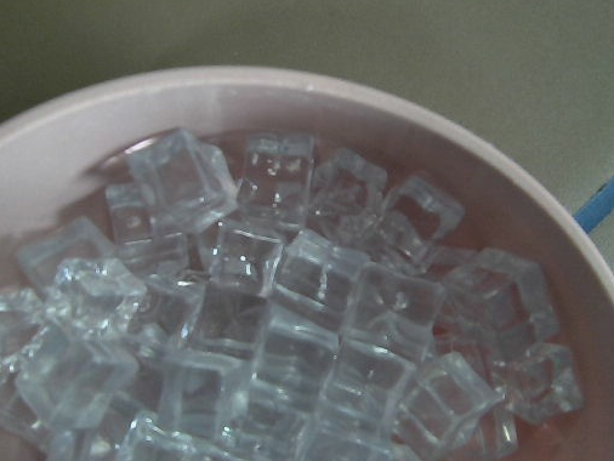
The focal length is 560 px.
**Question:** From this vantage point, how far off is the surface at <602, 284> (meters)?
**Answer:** approx. 0.13 m

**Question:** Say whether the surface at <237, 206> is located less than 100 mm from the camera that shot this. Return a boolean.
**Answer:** false

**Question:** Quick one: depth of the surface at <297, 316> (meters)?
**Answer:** approx. 0.17 m

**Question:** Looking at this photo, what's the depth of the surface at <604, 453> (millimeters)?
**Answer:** approx. 148 mm

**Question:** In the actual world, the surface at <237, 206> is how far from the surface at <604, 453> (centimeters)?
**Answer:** approx. 12 cm

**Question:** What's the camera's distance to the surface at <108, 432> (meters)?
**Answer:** approx. 0.17 m

